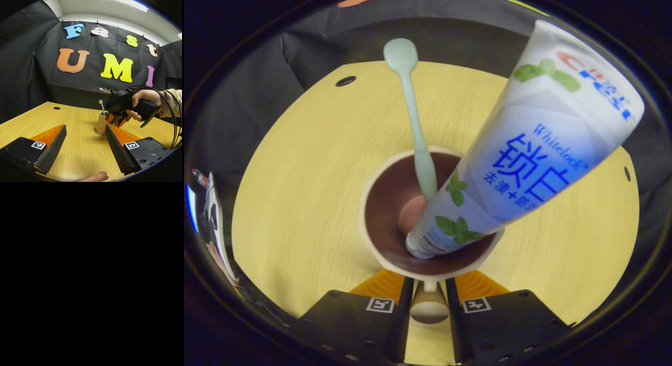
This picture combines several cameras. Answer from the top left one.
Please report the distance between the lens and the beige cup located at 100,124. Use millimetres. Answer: 299 millimetres.
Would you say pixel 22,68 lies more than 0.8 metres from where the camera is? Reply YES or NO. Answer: NO.
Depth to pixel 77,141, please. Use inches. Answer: 8.5 inches.
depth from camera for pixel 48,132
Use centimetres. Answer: 9.9 centimetres.
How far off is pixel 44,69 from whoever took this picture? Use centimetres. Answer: 58.7 centimetres.
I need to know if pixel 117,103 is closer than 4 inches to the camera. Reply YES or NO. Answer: NO.
